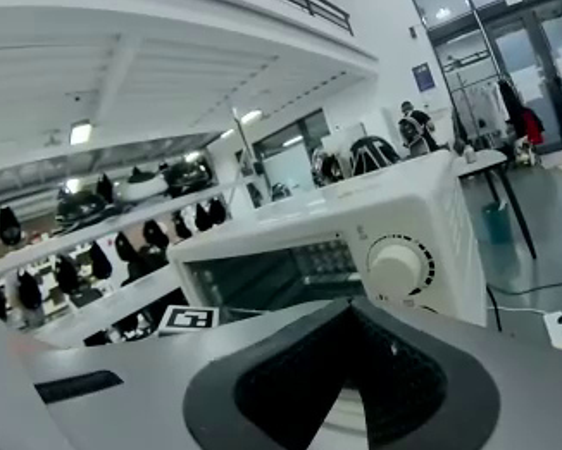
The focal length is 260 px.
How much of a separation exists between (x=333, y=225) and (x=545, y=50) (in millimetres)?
4771

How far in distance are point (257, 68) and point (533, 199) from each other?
363.0 centimetres

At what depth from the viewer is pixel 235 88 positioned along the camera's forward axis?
3.61 metres

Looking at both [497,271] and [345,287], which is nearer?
[345,287]

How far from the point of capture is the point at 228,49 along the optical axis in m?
2.44

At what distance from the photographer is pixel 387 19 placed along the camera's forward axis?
3.23m

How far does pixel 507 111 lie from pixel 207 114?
4719 millimetres

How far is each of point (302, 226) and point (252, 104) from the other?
15.932 ft

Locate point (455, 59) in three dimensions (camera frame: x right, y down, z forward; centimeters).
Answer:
(262.0, -255.0, 290.6)

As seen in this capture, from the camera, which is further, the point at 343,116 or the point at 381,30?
the point at 343,116

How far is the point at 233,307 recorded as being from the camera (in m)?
0.48

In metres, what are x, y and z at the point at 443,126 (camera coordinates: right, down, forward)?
(2.451, -1.471, 3.266)

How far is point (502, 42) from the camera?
236.1 cm

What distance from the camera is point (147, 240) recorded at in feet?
6.43

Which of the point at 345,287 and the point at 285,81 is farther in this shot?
the point at 285,81

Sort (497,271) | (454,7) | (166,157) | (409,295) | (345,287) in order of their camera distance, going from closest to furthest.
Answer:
1. (409,295)
2. (345,287)
3. (497,271)
4. (166,157)
5. (454,7)

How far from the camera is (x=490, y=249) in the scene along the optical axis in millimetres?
1572

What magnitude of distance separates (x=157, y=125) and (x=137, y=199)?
268.5 centimetres

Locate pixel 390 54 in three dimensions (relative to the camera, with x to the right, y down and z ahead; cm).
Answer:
(168.9, -279.9, 343.1)

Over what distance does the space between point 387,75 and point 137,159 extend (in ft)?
12.54

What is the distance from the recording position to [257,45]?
2.17 m

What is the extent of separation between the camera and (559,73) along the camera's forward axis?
1961 millimetres

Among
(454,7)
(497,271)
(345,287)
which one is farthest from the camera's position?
(454,7)
